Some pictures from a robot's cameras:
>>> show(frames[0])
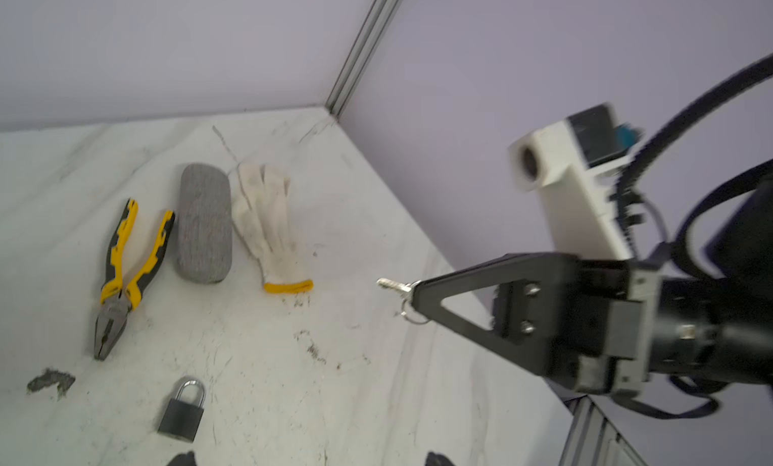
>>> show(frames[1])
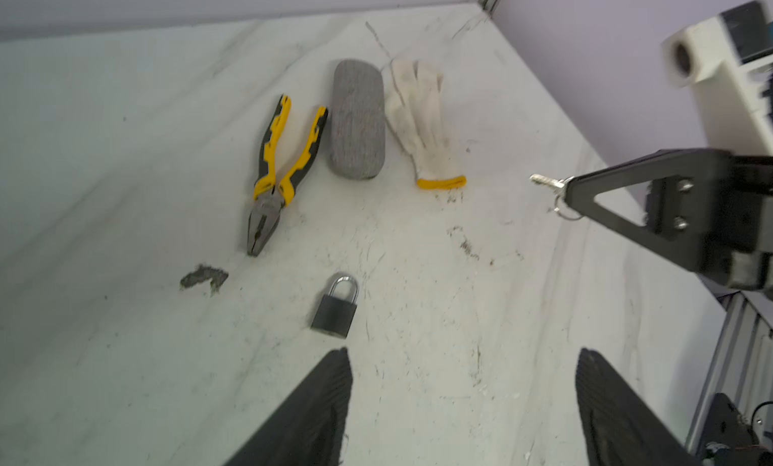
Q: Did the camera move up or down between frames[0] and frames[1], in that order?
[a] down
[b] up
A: a
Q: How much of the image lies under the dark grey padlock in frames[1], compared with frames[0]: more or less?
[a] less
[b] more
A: b
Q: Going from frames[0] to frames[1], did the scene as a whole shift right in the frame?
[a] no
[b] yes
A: b
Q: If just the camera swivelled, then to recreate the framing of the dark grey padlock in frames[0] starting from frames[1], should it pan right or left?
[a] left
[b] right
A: b
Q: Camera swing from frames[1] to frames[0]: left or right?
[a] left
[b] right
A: b
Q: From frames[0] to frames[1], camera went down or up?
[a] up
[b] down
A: b
